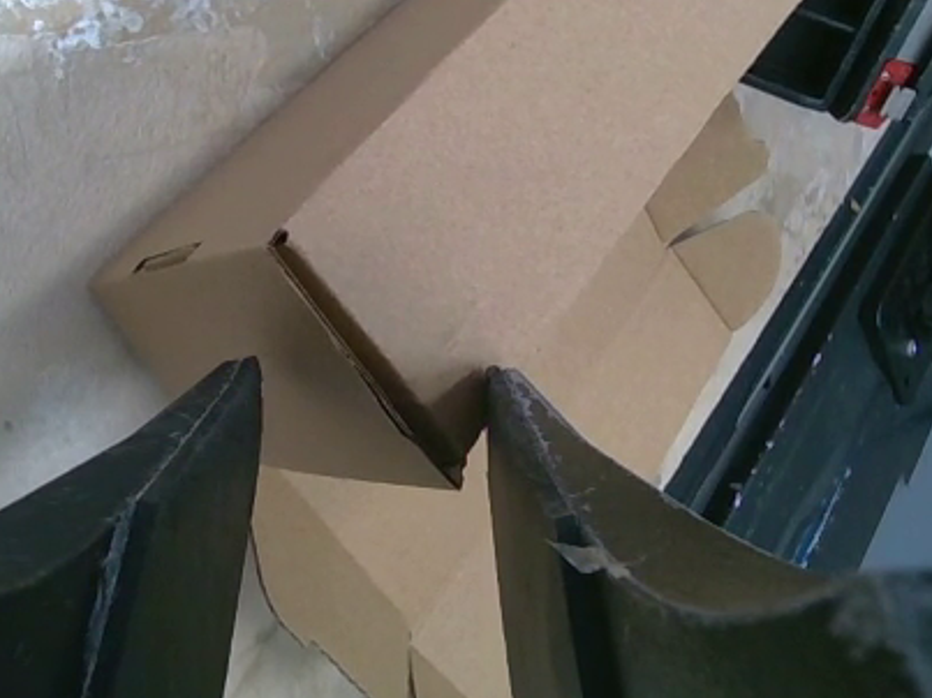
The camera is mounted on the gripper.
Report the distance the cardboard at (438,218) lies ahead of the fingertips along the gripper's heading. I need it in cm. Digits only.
1.7
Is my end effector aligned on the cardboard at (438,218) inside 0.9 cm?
nope
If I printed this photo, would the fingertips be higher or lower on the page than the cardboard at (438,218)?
lower
